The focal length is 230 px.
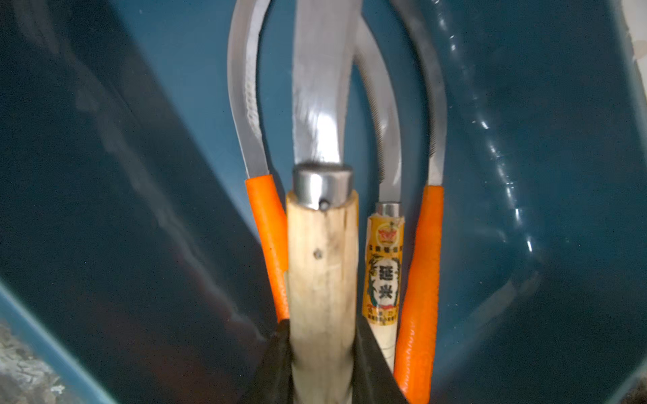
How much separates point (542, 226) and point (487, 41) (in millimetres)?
129

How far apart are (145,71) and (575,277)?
0.303m

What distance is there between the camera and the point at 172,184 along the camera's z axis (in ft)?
0.409

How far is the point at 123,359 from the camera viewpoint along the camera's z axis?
7.8 cm

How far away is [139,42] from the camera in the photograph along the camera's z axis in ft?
0.394

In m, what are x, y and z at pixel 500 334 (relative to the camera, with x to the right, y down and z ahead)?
(0.136, 0.095, 0.172)

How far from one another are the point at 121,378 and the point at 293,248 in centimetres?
7.3

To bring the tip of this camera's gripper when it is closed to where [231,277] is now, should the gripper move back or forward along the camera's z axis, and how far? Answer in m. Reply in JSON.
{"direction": "forward", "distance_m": 0.040}

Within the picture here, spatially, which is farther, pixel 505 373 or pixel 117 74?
pixel 505 373

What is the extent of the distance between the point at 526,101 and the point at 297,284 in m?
0.174

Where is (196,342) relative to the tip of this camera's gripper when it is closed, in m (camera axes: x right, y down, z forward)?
(-0.061, 0.012, 0.013)

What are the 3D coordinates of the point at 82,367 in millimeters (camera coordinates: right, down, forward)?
(-72, 47, 68)

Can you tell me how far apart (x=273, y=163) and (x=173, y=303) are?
85 mm

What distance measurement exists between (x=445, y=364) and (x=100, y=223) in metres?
0.228

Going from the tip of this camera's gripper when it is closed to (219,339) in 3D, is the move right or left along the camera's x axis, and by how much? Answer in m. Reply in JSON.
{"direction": "left", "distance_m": 0.056}

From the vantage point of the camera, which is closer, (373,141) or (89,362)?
(89,362)

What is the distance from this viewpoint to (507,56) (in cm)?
13.7

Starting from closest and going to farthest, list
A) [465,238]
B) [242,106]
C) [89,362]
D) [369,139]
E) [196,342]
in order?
[89,362] < [196,342] < [242,106] < [369,139] < [465,238]

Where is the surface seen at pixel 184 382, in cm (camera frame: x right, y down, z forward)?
(-5.7, 7.0, 9.3)

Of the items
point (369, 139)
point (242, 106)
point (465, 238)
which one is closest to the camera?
point (242, 106)

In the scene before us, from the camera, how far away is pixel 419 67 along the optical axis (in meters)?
0.154

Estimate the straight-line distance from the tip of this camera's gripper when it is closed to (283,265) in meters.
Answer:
0.048

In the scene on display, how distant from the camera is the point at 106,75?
0.380ft

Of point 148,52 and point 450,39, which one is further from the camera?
point 450,39

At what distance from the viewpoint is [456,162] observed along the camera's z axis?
0.540 feet

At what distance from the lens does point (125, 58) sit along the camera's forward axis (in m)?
0.119

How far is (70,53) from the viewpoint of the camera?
11.0 centimetres
